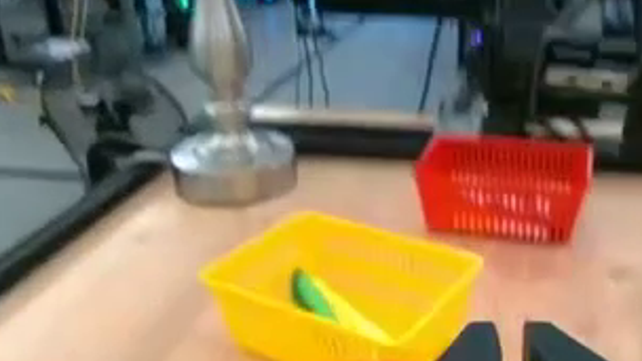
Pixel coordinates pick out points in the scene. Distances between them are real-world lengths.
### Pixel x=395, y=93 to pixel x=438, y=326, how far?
About 249.9 centimetres

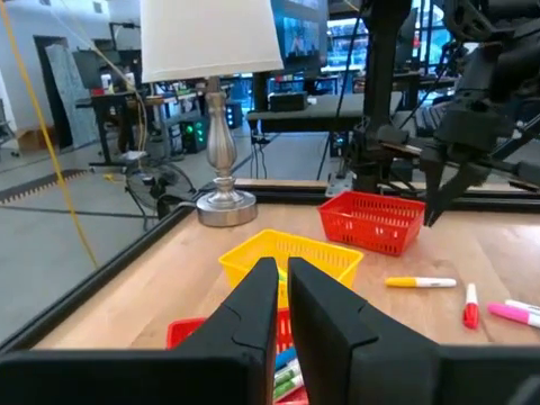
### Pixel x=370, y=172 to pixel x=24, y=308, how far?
About 194.1 centimetres

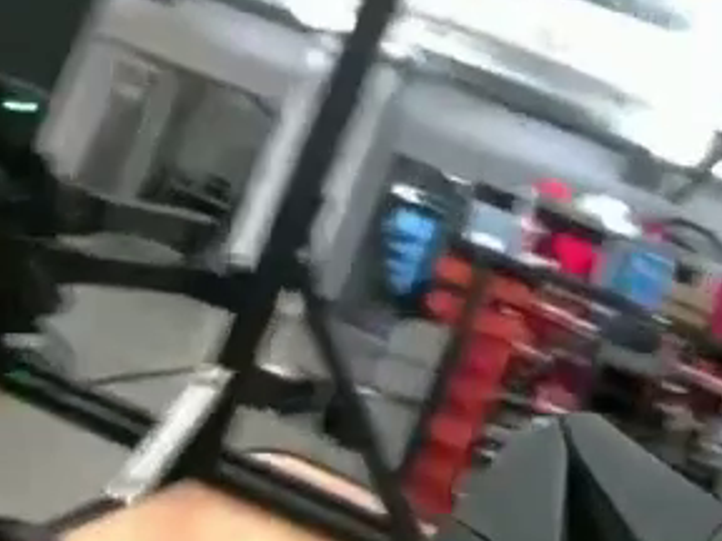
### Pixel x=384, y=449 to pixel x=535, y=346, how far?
About 164.5 centimetres

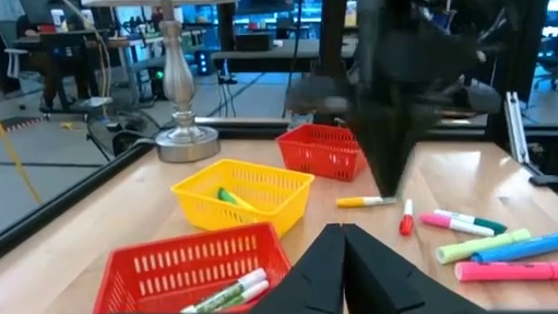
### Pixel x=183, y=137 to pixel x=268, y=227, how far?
About 40.5 centimetres

